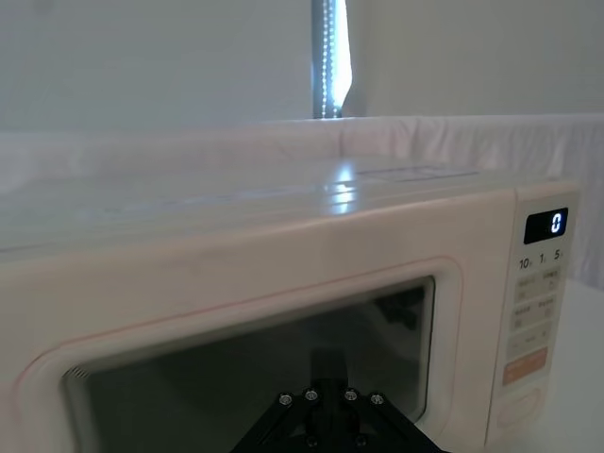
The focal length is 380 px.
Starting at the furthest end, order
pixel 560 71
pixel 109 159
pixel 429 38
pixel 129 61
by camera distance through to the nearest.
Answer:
1. pixel 560 71
2. pixel 429 38
3. pixel 129 61
4. pixel 109 159

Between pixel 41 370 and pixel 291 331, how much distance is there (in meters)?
0.121

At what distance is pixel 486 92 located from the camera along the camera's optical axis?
2.950 ft

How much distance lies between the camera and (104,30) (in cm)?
61.1

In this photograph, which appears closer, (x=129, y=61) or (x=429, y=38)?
(x=129, y=61)

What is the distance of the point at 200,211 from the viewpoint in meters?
0.221

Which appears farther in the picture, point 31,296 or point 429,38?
point 429,38

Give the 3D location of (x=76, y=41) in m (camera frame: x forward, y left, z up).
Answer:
(0.600, 0.370, 0.301)

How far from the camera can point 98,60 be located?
61.9 cm

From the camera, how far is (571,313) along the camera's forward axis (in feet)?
1.920

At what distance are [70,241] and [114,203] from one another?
91mm

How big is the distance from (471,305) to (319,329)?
0.406ft

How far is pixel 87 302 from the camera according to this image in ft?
0.523

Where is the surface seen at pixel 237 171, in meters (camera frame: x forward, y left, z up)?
(0.451, 0.082, 0.066)

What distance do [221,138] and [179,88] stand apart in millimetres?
262

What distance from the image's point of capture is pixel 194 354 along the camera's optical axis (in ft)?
0.639

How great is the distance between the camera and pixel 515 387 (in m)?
0.330

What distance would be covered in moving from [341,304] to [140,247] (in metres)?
0.119

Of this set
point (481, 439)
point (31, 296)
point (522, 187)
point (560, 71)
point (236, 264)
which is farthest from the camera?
point (560, 71)

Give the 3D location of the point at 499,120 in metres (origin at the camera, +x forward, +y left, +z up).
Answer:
(0.700, -0.366, 0.200)

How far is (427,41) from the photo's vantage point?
0.816 m

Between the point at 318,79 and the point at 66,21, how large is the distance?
1.463 ft

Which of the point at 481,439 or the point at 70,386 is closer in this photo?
the point at 70,386
